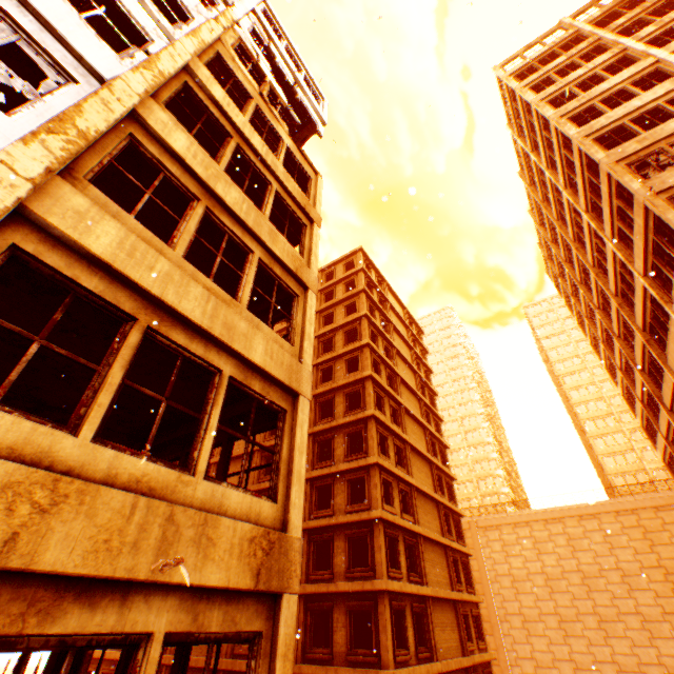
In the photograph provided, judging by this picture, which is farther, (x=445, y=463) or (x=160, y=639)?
(x=445, y=463)

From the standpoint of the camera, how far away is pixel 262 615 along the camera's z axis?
13.8 feet

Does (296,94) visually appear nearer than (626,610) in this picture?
Yes

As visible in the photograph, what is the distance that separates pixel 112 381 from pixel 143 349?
2245mm

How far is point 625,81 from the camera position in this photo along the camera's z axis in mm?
18062

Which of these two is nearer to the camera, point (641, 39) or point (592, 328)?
point (641, 39)

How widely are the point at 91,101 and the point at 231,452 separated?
6.07m

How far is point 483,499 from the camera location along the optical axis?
59094mm

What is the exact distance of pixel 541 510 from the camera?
46.1m

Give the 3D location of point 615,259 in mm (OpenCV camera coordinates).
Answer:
(16157, -4490, 19547)

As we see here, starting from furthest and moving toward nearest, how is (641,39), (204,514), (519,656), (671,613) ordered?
1. (519,656)
2. (671,613)
3. (641,39)
4. (204,514)

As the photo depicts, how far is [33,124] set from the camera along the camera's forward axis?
4035mm

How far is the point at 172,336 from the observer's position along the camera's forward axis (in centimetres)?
459

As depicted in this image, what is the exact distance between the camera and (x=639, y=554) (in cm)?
3891

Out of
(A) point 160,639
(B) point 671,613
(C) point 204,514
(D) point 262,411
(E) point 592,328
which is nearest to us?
(A) point 160,639

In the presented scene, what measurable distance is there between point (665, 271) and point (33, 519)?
69.4ft

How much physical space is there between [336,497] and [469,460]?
2038 inches

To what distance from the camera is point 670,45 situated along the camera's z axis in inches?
687

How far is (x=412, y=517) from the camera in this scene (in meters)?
21.5

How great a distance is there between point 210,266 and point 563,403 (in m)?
85.1

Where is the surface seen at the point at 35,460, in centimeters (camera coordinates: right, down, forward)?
(-263, 108, 294)

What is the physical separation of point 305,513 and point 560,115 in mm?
27846

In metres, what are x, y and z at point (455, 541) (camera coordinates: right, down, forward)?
(9.33, 16.14, 26.55)
